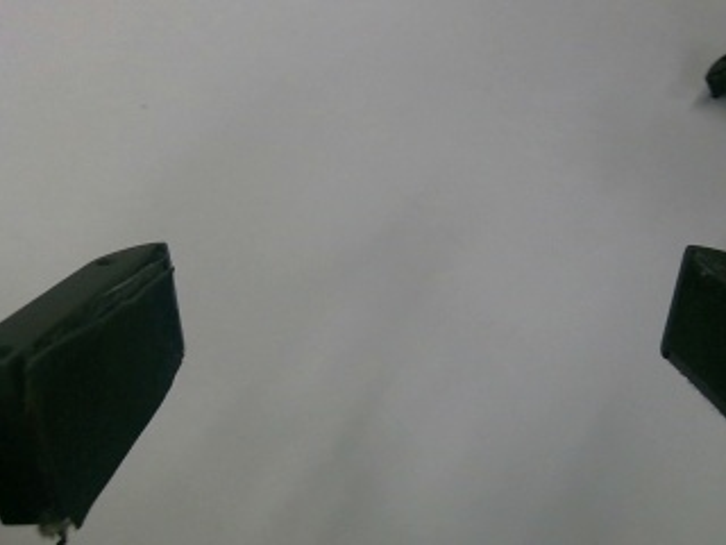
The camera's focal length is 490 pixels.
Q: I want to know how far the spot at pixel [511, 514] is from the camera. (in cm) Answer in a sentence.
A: The distance from the camera to the spot at pixel [511, 514] comes out to 19.0 cm.
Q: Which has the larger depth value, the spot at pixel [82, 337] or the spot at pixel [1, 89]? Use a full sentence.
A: Seen from the camera, of the spot at pixel [82, 337] and the spot at pixel [1, 89] the further one is the spot at pixel [1, 89].
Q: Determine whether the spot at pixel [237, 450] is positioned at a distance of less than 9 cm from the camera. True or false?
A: false
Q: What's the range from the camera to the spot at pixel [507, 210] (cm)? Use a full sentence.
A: Measured from the camera, the spot at pixel [507, 210] is 24.1 cm away.
